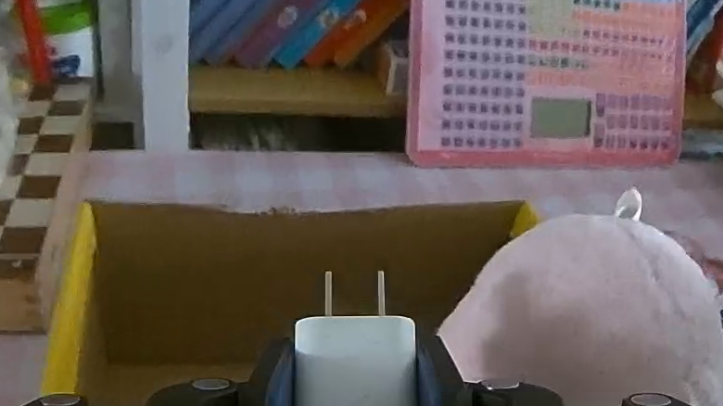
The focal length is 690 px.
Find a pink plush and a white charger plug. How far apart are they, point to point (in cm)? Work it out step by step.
Pink plush: at (593, 310), depth ≈ 16.4 cm
White charger plug: at (357, 364), depth ≈ 12.4 cm
Gap across the image ≈ 5.8 cm
Depth gap = 16.4 - 12.4 = 4.0 cm
Straight-line distance = √(gap across the image² + depth gap²) = √(5.8² + 4.0²) = 7.0 cm
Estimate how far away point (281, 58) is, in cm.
66.9
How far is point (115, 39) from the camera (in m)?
0.61
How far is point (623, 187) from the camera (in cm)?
65.1
